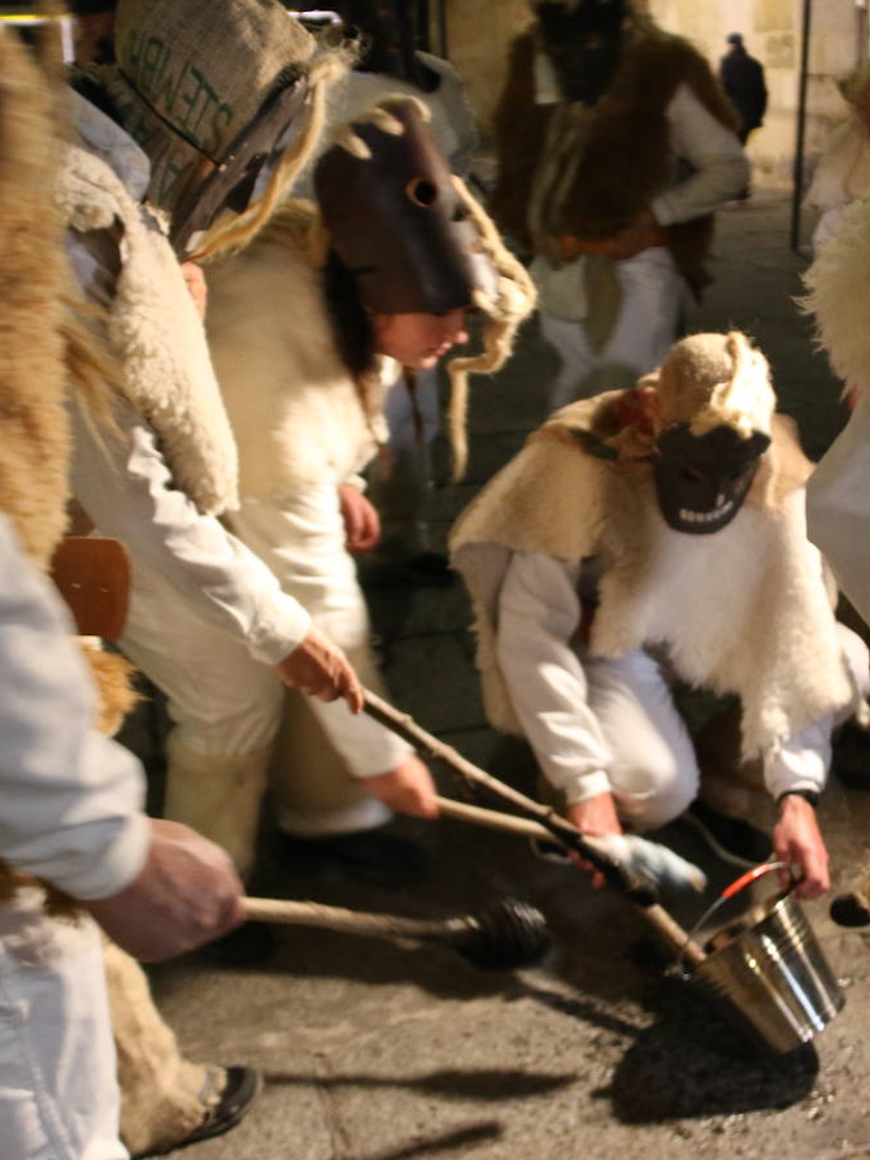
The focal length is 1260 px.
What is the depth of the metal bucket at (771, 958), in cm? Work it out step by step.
Edges: (727, 888), (801, 1046)
Real span ~ 31.4 cm
Span in the image = sqrt((801 - 727)**2 + (1046 - 888)**2) = 174 px
Distance from the camera = focal length * real span / span in the image = 1260 * 31.4 / 174 = 227.4 cm
